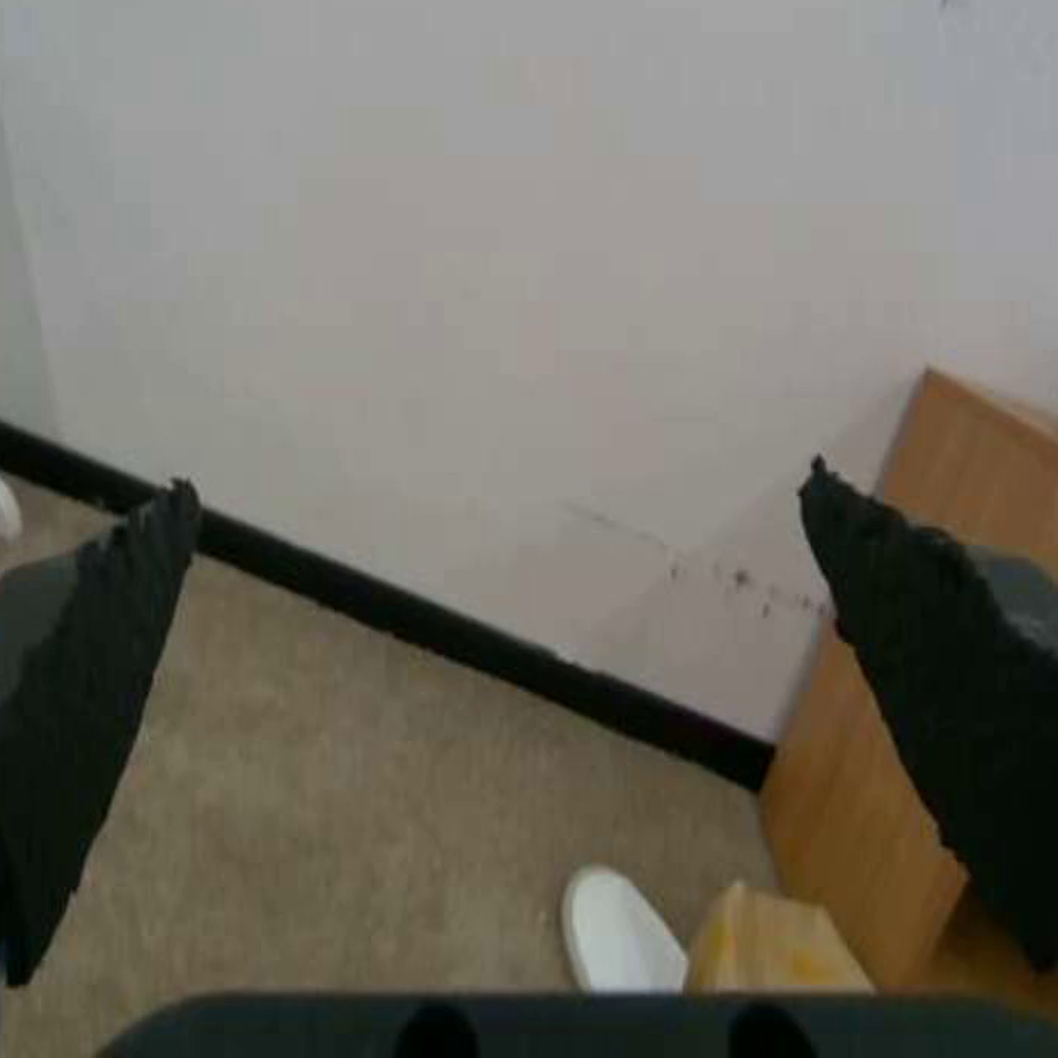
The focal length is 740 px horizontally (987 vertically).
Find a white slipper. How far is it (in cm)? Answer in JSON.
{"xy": [625, 948], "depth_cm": 65.3}
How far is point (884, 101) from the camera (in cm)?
71.8
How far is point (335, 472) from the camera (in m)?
0.918
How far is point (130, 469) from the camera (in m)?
0.959
